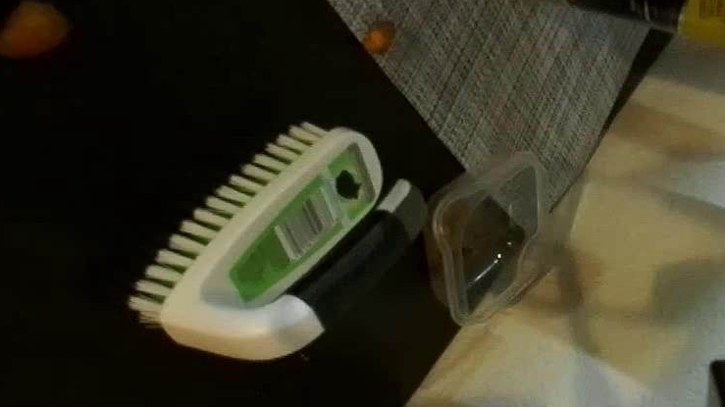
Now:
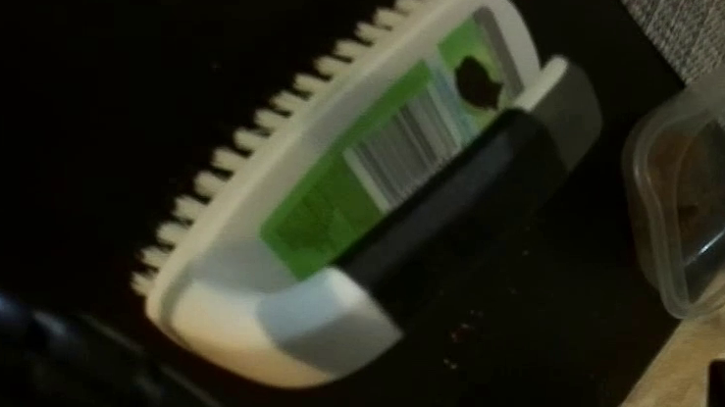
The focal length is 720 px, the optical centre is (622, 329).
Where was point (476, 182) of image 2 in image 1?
[363, 249]
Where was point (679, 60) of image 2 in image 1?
[460, 152]
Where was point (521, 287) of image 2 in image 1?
[353, 304]
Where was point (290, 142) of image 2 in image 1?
[250, 221]
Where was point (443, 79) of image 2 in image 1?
[329, 184]
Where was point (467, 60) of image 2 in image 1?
[343, 172]
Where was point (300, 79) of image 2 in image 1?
[234, 179]
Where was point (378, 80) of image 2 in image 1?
[296, 186]
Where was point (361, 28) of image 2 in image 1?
[270, 147]
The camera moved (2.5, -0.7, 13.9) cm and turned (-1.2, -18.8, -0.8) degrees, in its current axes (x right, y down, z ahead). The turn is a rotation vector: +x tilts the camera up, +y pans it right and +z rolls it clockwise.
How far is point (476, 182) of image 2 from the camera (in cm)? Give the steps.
Match in image 1: (363, 249)
Lens distortion: small
With the camera's turn undone = (363, 249) rotated by (1.2, 18.8, 0.8) degrees = (610, 237)
Disparity in x = 610 - 476 = 134 px
Pixels from centre = 610 - 622 = -12 px
Depth = (focal length · move right - pixels from centre · move ahead) / disparity = (720 · 2.5 - (-12) · 13.9) / 134 = (1800 - (-166.8)) / 134 = 1966.8 / 134 = 14.7 cm
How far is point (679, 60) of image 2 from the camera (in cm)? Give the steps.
Match in image 1: (460, 152)
Lens distortion: small
With the camera's turn undone = (460, 152) rotated by (1.2, 18.8, 0.8) degrees = (702, 139)
Disparity in y = 139 - 60 = 79 px
Pixels from centre = 139 - 329 = -190 px
Depth = (focal length · move down - pixels from centre · move ahead) / disparity = (720 · (-0.7) - (-190) · 13.9) / 79 = (-504 - (-2641)) / 79 = 2137 / 79 = 27.1 cm
